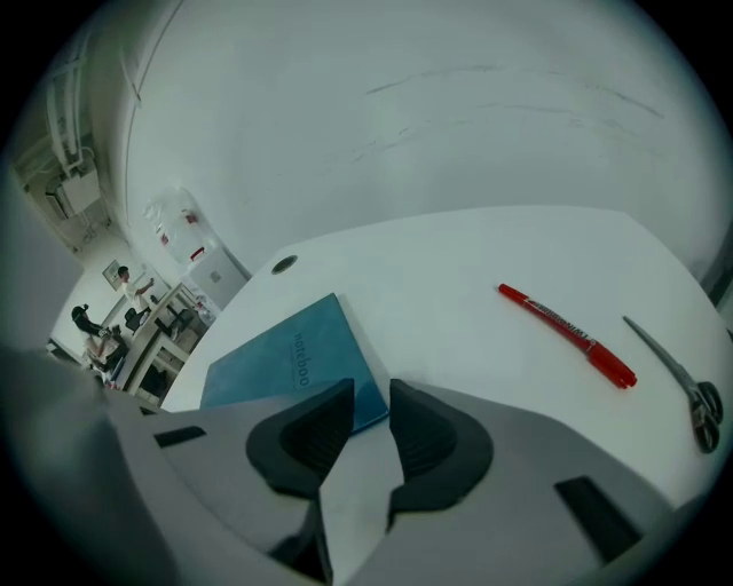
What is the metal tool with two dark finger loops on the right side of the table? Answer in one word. Scissors
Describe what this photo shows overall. A gripper with dark fingertips reaches over a white table that holds a notebook, a marker and a pair of scissors. A plain pale wall stands behind the table. On the left, two people can be seen in the background of the room.
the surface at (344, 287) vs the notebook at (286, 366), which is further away the surface at (344, 287)
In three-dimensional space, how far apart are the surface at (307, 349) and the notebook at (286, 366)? 27 millimeters
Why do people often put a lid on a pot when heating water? To make it boil faster
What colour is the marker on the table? The marker is red.
